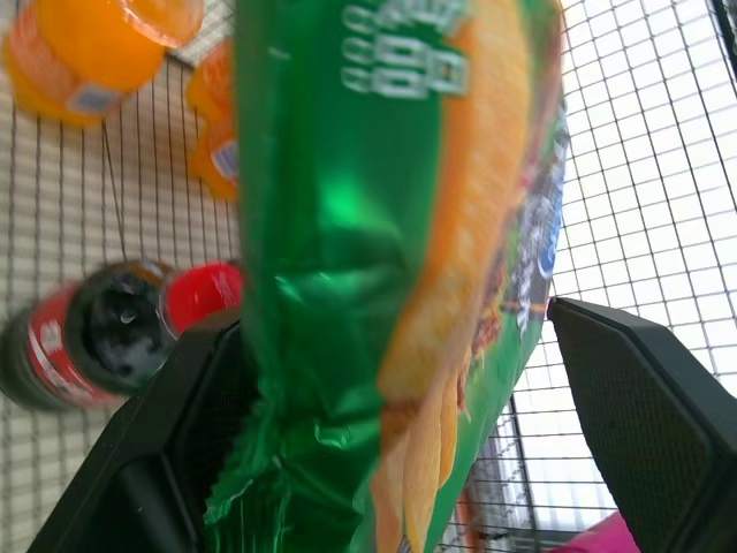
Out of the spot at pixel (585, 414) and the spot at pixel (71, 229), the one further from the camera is the spot at pixel (71, 229).
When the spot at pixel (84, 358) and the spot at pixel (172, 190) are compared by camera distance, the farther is the spot at pixel (172, 190).
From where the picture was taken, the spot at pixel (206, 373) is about 0.07 meters away.
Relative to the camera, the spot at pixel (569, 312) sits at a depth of 0.10 meters.
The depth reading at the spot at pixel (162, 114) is 0.34 meters.
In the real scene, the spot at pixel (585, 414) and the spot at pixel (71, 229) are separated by 0.29 meters, point to point.
